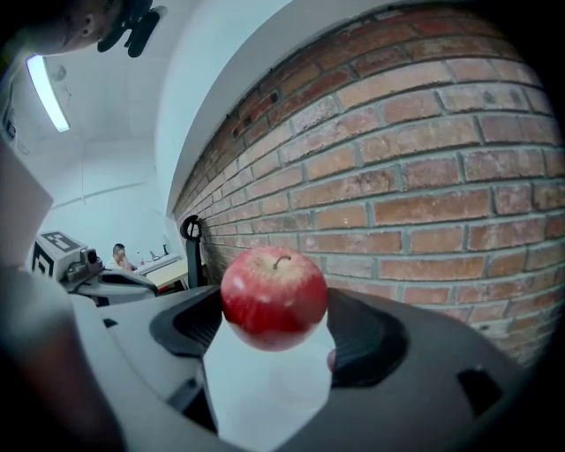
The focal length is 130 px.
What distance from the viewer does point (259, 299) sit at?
63mm

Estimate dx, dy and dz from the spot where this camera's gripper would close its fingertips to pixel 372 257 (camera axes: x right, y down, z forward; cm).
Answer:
(20.6, 1.1, 13.2)

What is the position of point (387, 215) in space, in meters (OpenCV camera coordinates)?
(0.204, -0.019, 0.204)

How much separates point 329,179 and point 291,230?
0.554ft

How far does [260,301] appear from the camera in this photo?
6.2 centimetres

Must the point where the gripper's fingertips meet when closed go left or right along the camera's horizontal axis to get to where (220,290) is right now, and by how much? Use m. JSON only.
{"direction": "left", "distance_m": 0.030}

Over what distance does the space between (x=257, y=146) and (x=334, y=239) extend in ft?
1.131

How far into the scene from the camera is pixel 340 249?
285 millimetres

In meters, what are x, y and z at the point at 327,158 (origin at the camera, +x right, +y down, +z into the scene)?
(0.105, -0.143, 0.253)

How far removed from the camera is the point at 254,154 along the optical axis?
1.265ft

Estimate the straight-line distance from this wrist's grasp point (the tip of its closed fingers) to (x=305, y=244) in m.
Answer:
0.257

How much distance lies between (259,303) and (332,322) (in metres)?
0.055

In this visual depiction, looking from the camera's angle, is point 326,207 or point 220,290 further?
point 326,207

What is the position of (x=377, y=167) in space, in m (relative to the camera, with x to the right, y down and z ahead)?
(0.180, -0.106, 0.195)

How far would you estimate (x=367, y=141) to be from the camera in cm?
19.2

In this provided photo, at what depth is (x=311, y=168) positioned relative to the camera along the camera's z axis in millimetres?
283

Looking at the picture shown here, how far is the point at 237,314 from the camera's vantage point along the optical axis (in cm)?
6.5

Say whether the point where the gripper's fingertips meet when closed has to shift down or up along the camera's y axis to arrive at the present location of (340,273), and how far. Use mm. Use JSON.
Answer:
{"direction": "down", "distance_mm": 62}

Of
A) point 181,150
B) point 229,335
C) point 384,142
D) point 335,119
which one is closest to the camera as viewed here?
point 384,142

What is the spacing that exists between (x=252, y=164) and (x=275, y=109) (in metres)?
0.181

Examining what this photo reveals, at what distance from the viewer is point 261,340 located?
66mm

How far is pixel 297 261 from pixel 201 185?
0.855 meters

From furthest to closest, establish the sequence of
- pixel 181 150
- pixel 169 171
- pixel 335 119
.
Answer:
pixel 169 171 > pixel 181 150 > pixel 335 119

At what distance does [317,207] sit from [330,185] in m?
0.059

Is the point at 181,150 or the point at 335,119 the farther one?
the point at 181,150

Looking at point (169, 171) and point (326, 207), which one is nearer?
point (326, 207)

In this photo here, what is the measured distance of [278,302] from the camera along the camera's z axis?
62mm
